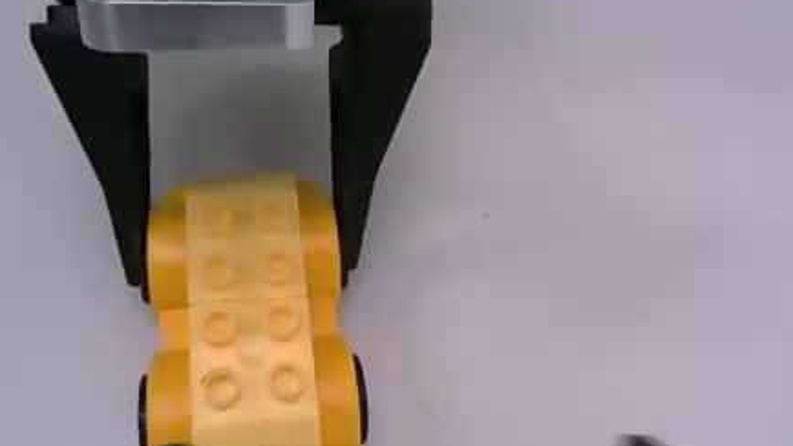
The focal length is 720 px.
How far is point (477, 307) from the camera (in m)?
0.245
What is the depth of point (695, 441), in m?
0.234
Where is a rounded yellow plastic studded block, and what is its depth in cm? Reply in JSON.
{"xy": [253, 384], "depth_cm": 18.3}
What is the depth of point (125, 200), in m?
0.197
